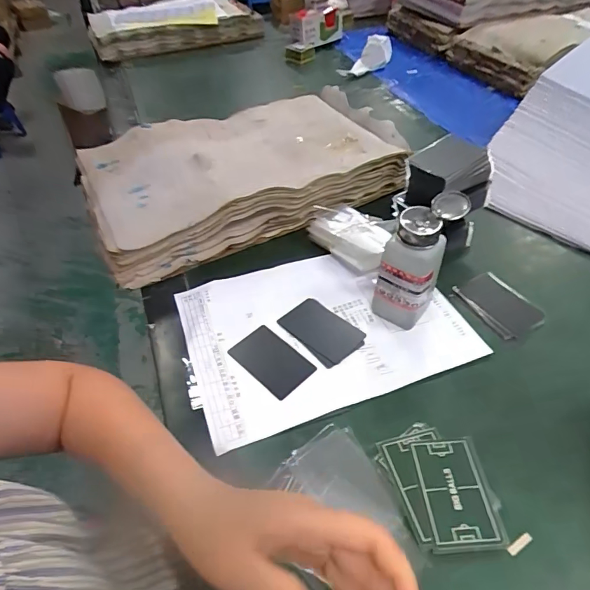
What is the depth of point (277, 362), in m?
0.454
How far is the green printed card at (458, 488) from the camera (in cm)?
35.7
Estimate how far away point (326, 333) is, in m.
0.482
